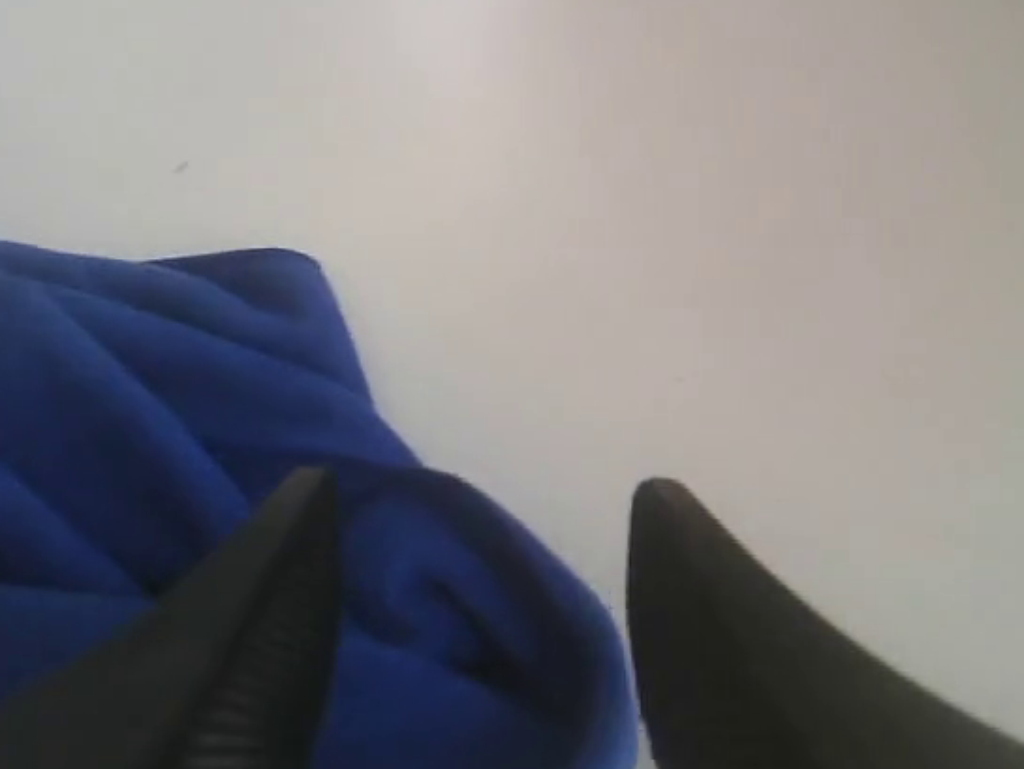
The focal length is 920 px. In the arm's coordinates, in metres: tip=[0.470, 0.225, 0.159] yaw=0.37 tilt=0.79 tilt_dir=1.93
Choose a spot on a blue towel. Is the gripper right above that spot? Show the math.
Blue towel: at (94, 414)
Where the gripper would land: (467, 627)
Gap right in the picture ≈ -0.094 m
Gap up in the picture ≈ 0.048 m
Picture right, in the arm's axes = (cos(yaw), sin(yaw)) = (cos(0.37), sin(0.37)) = (0.932, 0.362)
Picture up, in the arm's axes = (-sin(yaw), cos(yaw)) = (-0.362, 0.932)
Move = gap right × picture right + gap up × picture up = -0.094 × (0.932, 0.362) + 0.048 × (-0.362, 0.932) = (-0.105, 0.011) m
Target = tip + move = (0.470, 0.225) + (-0.105, 0.011) = (0.365, 0.236) m
Distance to move = √((-0.105)² + 0.011²) = 0.106 m
Lined up (within 0.02 m)? 0.106 ≥ 0.02, so no
